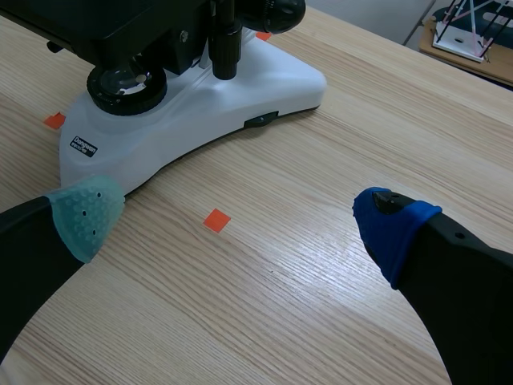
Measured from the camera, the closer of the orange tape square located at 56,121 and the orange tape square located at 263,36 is the orange tape square located at 56,121.
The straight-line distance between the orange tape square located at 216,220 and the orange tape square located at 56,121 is 0.216 metres.
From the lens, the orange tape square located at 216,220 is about 0.304 metres away.
